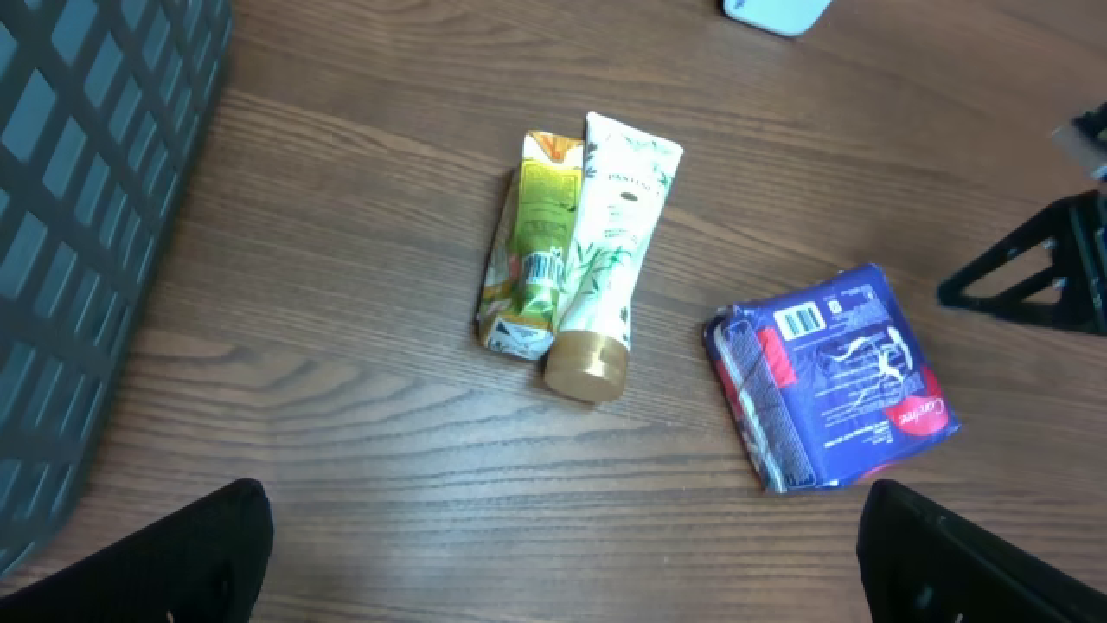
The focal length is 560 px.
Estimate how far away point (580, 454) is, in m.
0.349
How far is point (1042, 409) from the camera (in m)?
0.464
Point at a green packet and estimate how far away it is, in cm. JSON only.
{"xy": [524, 276], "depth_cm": 31.1}
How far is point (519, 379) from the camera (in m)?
0.353
